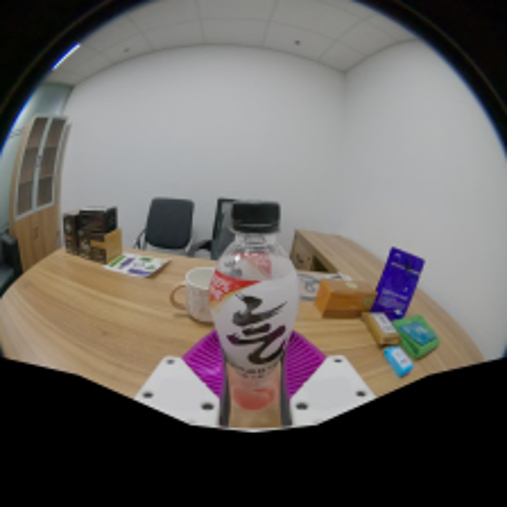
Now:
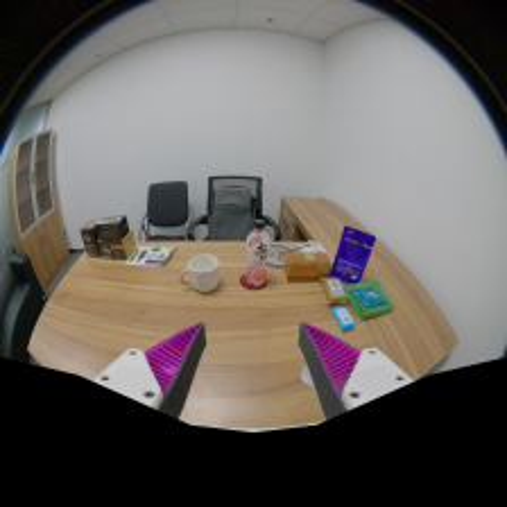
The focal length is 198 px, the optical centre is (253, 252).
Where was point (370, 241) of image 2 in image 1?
[418, 265]
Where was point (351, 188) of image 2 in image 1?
[371, 224]
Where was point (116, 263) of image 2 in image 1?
[94, 265]
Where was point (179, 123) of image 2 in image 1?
[195, 138]
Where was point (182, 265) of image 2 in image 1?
[175, 282]
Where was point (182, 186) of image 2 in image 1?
[187, 206]
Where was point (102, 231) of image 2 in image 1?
[85, 221]
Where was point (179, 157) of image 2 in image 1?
[189, 175]
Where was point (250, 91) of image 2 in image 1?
[270, 115]
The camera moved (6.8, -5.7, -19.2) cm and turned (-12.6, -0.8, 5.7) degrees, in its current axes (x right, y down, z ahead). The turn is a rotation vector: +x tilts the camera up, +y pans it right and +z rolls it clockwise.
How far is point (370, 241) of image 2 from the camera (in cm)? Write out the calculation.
Match in image 1: (418, 265)
Lens distortion: too large to triangulate
Depth ≈ 57.6 cm
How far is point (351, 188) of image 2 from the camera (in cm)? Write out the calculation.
Match in image 1: (371, 224)
Lens distortion: too large to triangulate
Depth ≈ 129.2 cm
